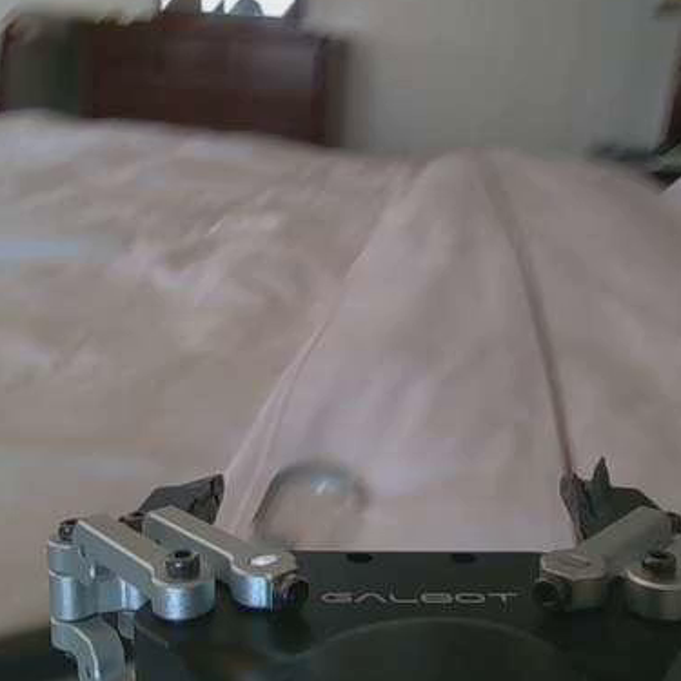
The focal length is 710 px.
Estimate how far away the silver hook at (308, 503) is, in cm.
41.0
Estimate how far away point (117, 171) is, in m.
1.305
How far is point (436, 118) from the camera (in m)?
3.524
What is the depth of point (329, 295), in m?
0.750
